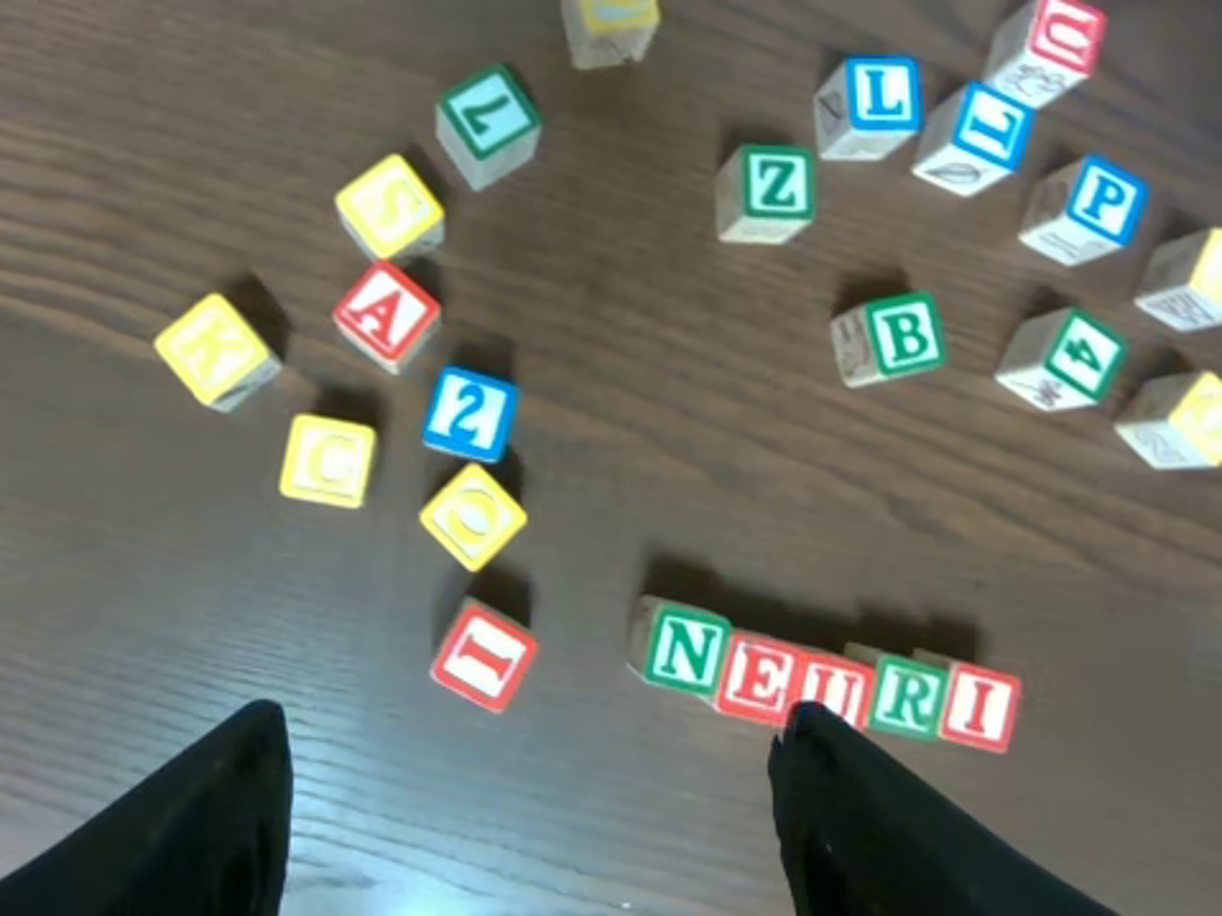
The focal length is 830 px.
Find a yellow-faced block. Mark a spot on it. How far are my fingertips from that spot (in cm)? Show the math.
Where the fingertips would meet: at (517, 751), depth ~ 9.5 cm
Yellow-faced block: at (473, 516), depth ~ 30.7 cm
Ahead = object depth - fingertip depth = 30.7 - 9.5 = 21.2 cm
Right of the fingertips ~ -1.9 cm
Down from the fingertips ~ -1.2 cm
Straight-line distance = sqrt(ahead**2 + right**2 + down**2) = sqrt(21.2**2 + (-1.9)**2 + (-1.2)**2) = 21.3 cm
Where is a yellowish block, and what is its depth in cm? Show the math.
Pixel: (394, 215)
Edges: (362, 174), (417, 251)
Size in pixels = sqrt((417 - 362)**2 + (251 - 174)**2) = 95 px
Actual size ~ 3.4 cm
Distance from the camera = focal length * actual size / size in pixels = 830 * 3.4 / 95 = 29.7 cm
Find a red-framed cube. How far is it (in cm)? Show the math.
Pixel: (488, 646)
Edges: (448, 637), (524, 678)
Size in pixels = sqrt((524 - 448)**2 + (678 - 637)**2) = 86 px
Actual size ~ 3.2 cm
Distance from the camera = focal length * actual size / size in pixels = 830 * 3.2 / 86 = 30.9 cm
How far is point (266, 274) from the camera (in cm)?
33.2
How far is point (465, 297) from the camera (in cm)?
34.0
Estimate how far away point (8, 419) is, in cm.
31.8
